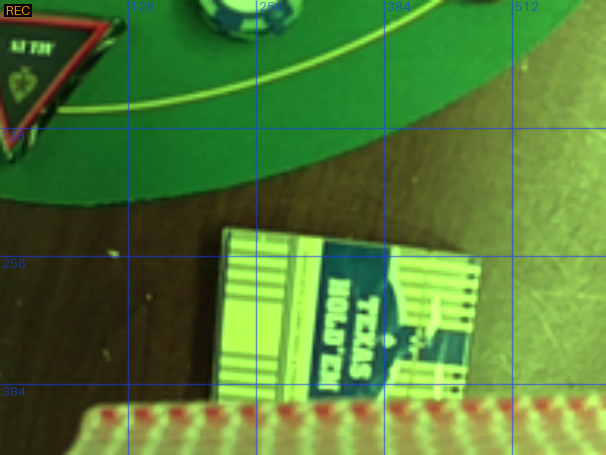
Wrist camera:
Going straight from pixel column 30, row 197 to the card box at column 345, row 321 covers 13.2cm.
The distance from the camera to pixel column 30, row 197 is 24.6cm.
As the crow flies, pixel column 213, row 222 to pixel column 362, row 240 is 5.6cm.
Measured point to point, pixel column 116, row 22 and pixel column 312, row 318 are 13.3cm apart.
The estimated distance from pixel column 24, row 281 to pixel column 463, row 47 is 19.3cm.
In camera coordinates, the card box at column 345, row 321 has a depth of 22.6cm.
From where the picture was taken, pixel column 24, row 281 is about 24.8cm away.
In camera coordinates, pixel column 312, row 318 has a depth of 22.6cm.
